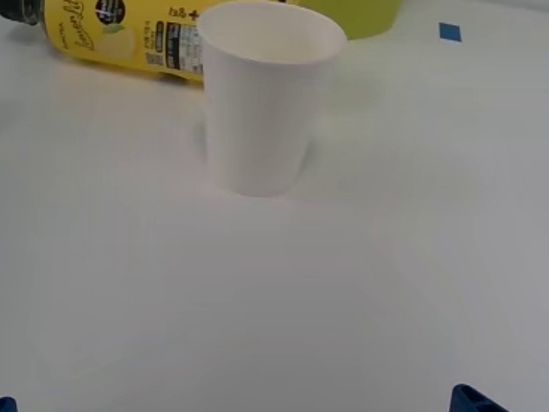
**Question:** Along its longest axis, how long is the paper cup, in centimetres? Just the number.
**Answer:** 9.8

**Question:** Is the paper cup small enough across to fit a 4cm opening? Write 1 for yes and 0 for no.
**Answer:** 0

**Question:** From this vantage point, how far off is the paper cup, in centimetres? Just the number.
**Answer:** 26.8

